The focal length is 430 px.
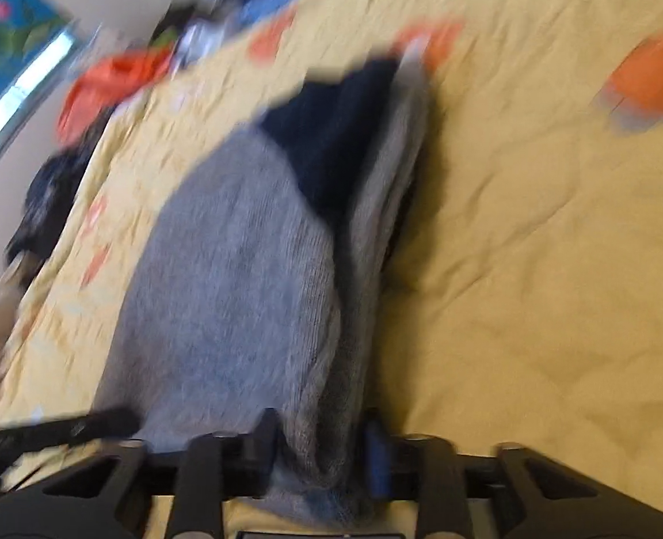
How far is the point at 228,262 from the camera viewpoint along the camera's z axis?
0.693 feet

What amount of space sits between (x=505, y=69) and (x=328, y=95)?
10.9 cm

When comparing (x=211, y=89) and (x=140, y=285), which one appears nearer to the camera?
(x=140, y=285)

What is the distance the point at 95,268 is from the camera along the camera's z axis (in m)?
0.481

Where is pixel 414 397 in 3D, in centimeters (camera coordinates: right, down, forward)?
(3.1, 4.8, 15.5)

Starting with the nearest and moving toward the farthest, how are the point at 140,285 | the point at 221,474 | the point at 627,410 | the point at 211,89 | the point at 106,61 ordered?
the point at 221,474 < the point at 627,410 < the point at 140,285 < the point at 211,89 < the point at 106,61

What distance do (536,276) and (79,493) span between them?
0.159 meters

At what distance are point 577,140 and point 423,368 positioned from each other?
4.96 inches

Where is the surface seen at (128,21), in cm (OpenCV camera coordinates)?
(-128.9, -166.1, 223.0)

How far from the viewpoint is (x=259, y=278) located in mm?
186

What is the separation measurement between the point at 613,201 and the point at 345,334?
12.0cm

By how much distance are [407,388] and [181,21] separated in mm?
2714

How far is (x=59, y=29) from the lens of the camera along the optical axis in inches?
73.74

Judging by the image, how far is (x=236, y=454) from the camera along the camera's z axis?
86mm

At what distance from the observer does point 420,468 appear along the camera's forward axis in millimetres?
80

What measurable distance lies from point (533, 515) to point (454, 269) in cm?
12.6

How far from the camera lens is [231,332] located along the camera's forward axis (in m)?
0.189

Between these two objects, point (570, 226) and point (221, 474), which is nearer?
point (221, 474)

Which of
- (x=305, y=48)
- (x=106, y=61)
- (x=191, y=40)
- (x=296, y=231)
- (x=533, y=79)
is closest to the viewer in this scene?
(x=296, y=231)

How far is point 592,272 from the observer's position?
0.136 m

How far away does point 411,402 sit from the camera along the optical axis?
6.06 inches

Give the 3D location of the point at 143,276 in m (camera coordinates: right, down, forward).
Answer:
(-0.122, 0.002, 0.260)

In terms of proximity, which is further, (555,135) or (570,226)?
(555,135)
